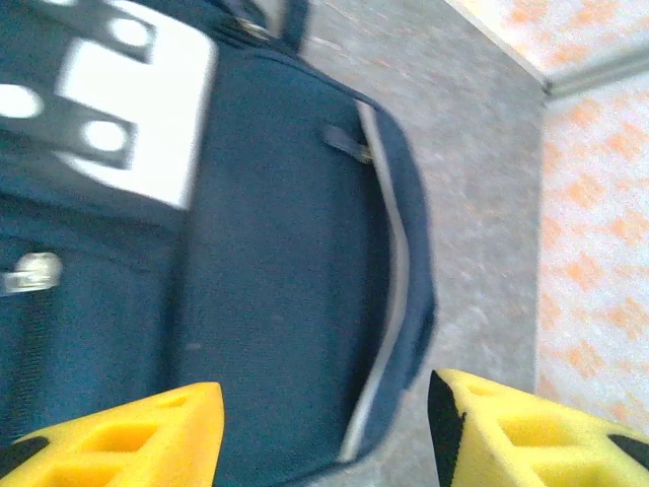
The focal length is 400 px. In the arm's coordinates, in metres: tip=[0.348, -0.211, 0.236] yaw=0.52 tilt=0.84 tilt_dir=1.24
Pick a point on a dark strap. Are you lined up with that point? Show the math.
Dark strap: pixel (298, 20)
Going straight down, the gripper lands at: (167, 335)
Gap right in the image ≈ 0.144 m
Gap up in the image ≈ 0.256 m
Image right, in the arm's axes = (cos(yaw), sin(yaw)) = (cos(0.52), sin(0.52)) = (0.868, 0.497)
Image up, in the arm's axes = (-sin(yaw), cos(yaw)) = (-0.497, 0.868)
Move = gap right × image right + gap up × image up = 0.144 × (0.868, 0.497) + 0.256 × (-0.497, 0.868) = (-0.002, 0.294) m
New position = tip + move = (0.348, -0.211) + (-0.002, 0.294) = (0.346, 0.083) m
Length of the move = √((-0.002)² + 0.294²) = 0.294 m
Lined up (within 0.02 m)? 0.294 ≥ 0.02, so no
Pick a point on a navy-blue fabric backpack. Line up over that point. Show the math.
Navy-blue fabric backpack: pixel (215, 220)
Going straight down, the gripper lands at: (167, 335)
Gap right in the image ≈ 0.024 m
Gap up in the image ≈ 0.054 m
Image right, in the arm's axes = (cos(yaw), sin(yaw)) = (cos(0.52), sin(0.52)) = (0.868, 0.497)
Image up, in the arm's axes = (-sin(yaw), cos(yaw)) = (-0.497, 0.868)
Move = gap right × image right + gap up × image up = 0.024 × (0.868, 0.497) + 0.054 × (-0.497, 0.868) = (-0.006, 0.059) m
New position = tip + move = (0.348, -0.211) + (-0.006, 0.059) = (0.342, -0.152) m
Length of the move = √((-0.006)² + 0.059²) = 0.059 m
Lined up before the move (within 0.02 m)? 0.059 ≥ 0.02, so no
